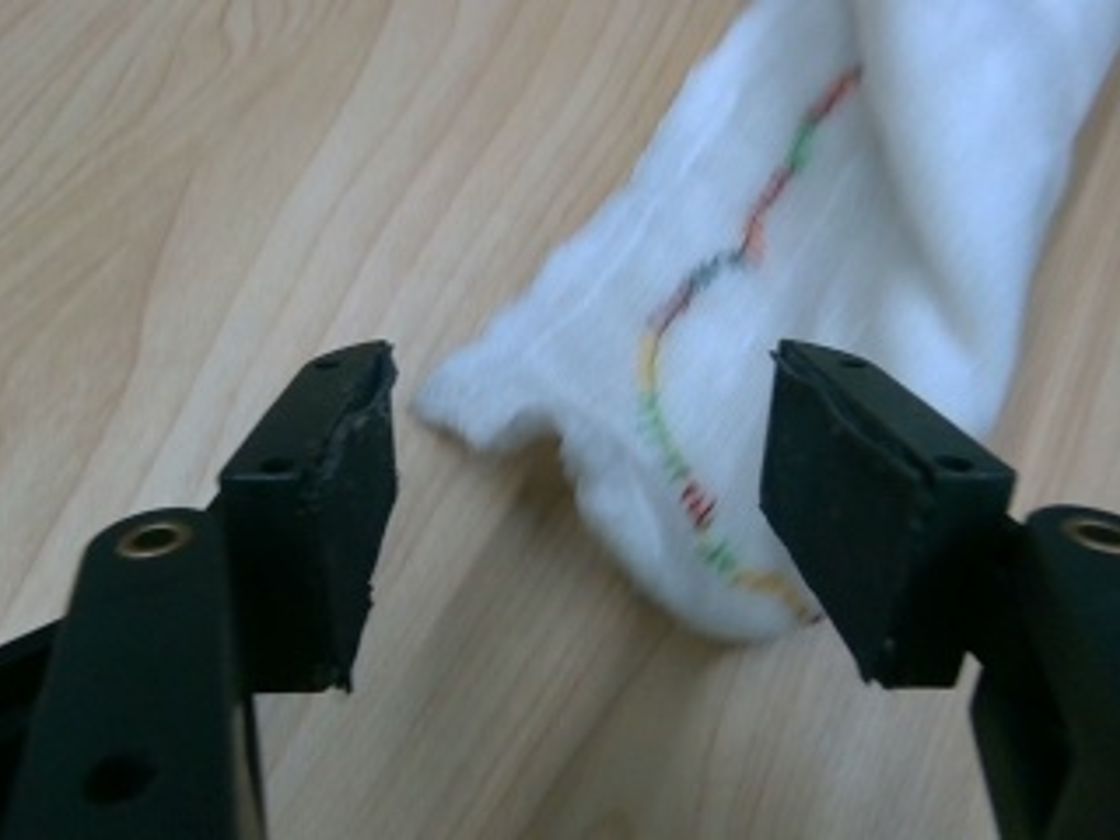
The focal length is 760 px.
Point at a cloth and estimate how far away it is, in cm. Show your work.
Pixel: (827, 215)
Edge pixels: (672, 111), (1002, 393)
Size in the image = sqrt((1002 - 672)^2 + (393 - 111)^2) = 434 px
True size: about 8.3 cm
Depth = focal length * true size / size in the image = 760 * 8.3 / 434 = 14.5 cm
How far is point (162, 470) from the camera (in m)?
0.134
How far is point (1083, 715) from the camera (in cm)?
5.6
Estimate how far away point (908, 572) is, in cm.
7.4
